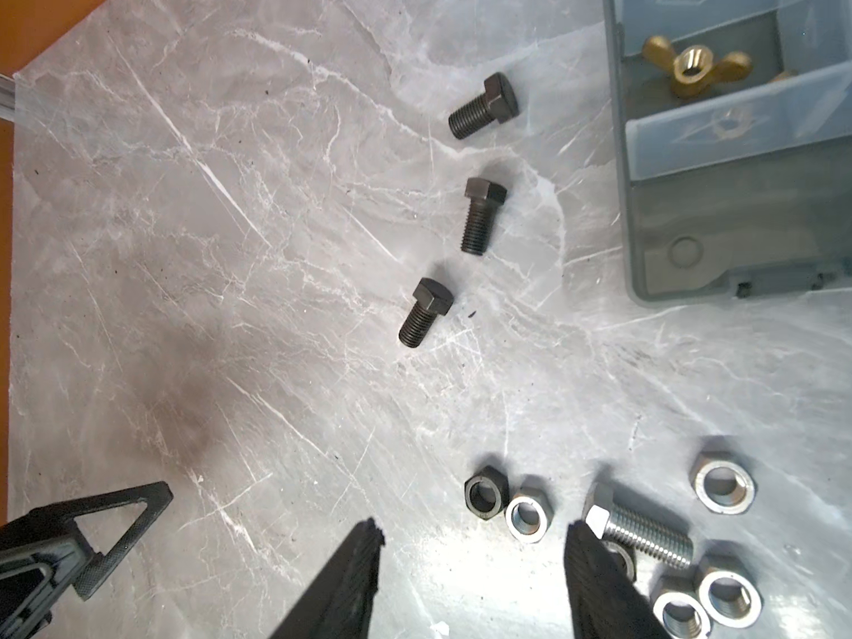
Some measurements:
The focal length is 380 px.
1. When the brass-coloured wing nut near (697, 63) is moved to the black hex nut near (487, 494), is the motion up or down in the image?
down
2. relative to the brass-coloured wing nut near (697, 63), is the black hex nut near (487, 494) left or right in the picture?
left
